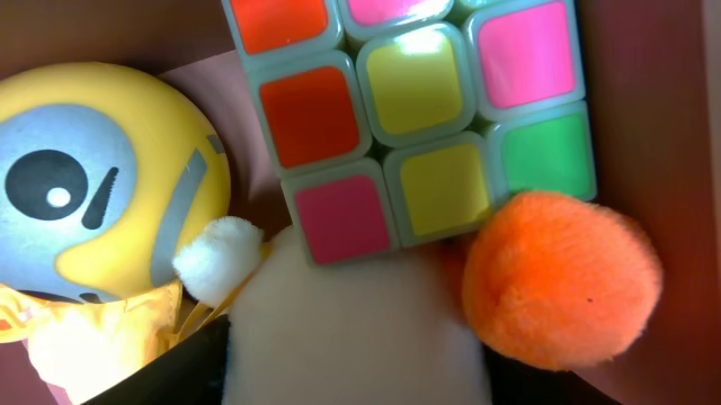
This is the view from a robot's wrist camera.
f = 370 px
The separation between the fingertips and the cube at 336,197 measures 5 cm.
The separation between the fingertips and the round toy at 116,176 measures 7 cm.
